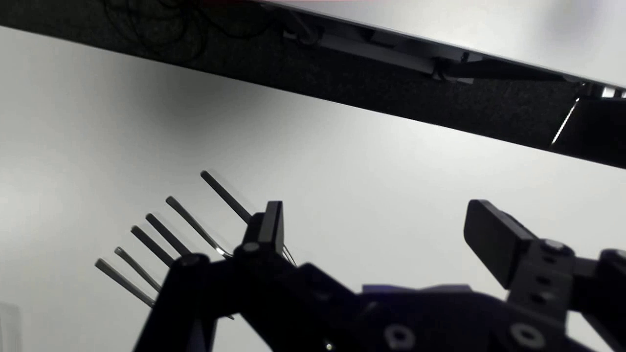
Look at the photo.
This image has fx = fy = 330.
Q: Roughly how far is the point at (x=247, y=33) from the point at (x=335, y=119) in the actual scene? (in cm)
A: 83.9 cm.
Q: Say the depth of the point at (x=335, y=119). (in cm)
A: 45.3 cm.
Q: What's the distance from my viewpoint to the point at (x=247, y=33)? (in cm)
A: 114.2 cm.
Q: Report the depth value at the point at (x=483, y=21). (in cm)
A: 39.1 cm.
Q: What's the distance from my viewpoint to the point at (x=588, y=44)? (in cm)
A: 38.8 cm.
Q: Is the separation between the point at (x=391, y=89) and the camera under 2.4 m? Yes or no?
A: Yes.
